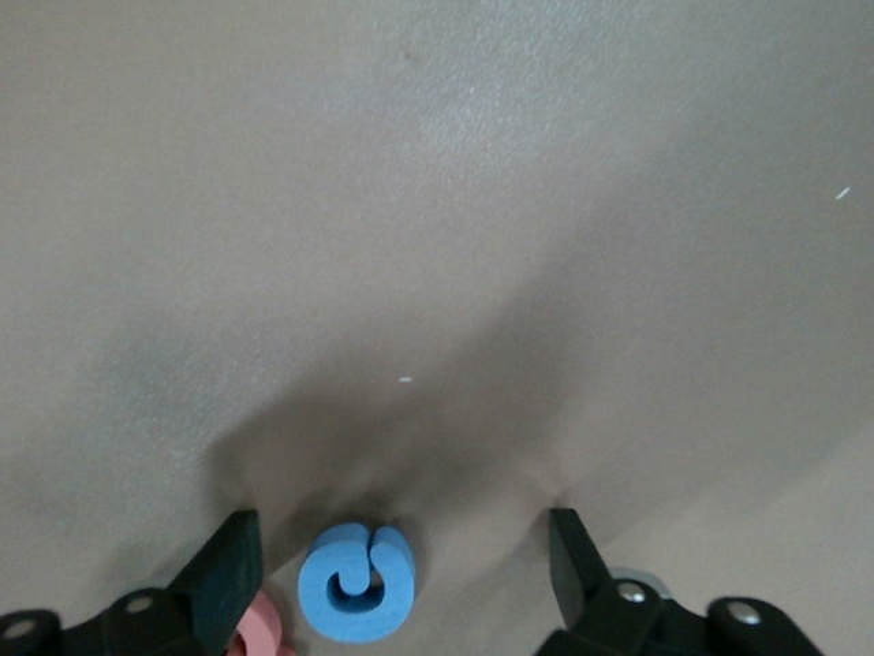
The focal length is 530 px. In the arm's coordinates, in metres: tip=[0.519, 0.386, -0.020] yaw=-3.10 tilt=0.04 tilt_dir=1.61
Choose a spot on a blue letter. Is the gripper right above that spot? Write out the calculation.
Blue letter: pixel (357, 581)
Spot straight below the gripper: (405, 522)
Error right in the image ~ -0.011 m
Error up in the image ~ -0.005 m
Image right, in the arm's axes = (cos(yaw), sin(yaw)) = (cos(-3.10), sin(-3.10)) = (-0.999, -0.042)
Image up, in the arm's axes = (-sin(yaw), cos(yaw)) = (0.042, -0.999)
Move = error right * image right + error up * image up = -0.011 * (-0.999, -0.042) + (-0.005) * (0.042, -0.999) = (0.011, 0.005) m
New position = tip + move = (0.519, 0.386) + (0.011, 0.005) = (0.530, 0.391) m
Length of the move = sqrt(0.011**2 + 0.005**2) = 0.012 m
Lined up (within 0.02 m)? 0.012 < 0.02, so yes
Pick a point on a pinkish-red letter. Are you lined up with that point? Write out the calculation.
Pinkish-red letter: pixel (257, 633)
Spot straight below the gripper: (405, 522)
Error right in the image ~ -0.039 m
Error up in the image ~ -0.020 m
Image right, in the arm's axes = (cos(yaw), sin(yaw)) = (cos(-3.10), sin(-3.10)) = (-0.999, -0.042)
Image up, in the arm's axes = (-sin(yaw), cos(yaw)) = (0.042, -0.999)
Move = error right * image right + error up * image up = -0.039 * (-0.999, -0.042) + (-0.020) * (0.042, -0.999) = (0.038, 0.022) m
New position = tip + move = (0.519, 0.386) + (0.038, 0.022) = (0.557, 0.408) m
Length of the move = sqrt(0.038**2 + 0.022**2) = 0.044 m
Lined up (within 0.02 m)? 0.044 >= 0.02, so no
